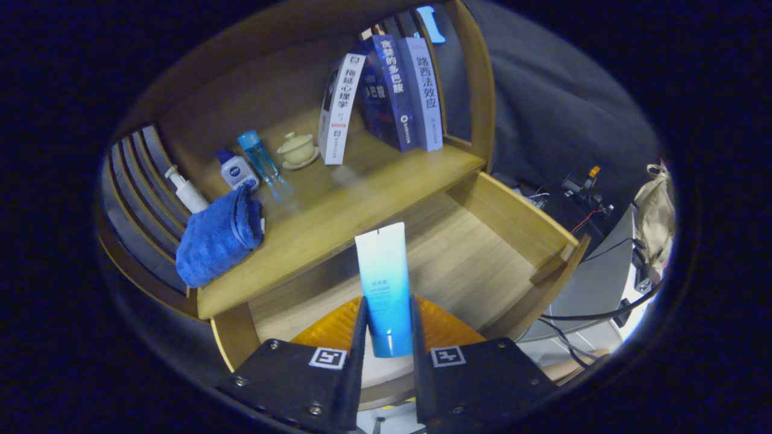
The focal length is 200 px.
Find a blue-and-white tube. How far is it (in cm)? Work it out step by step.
Location: (383, 276)
Endpoints: (362, 292), (409, 289)
Span in the image = √((409 - 362)² + (292 - 289)²) = 47 px
Actual span ≈ 3.6 cm
Distance = focal length × actual span / span in the image = 200 × 3.6 / 47 = 15.3 cm
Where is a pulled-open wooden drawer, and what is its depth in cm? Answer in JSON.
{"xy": [482, 259], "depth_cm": 29.1}
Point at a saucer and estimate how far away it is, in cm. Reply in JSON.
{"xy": [303, 164], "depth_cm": 35.5}
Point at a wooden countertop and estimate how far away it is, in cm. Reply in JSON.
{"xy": [338, 205], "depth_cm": 26.4}
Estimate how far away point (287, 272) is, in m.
0.202
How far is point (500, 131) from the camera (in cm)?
89.6
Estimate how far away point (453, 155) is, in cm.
30.1
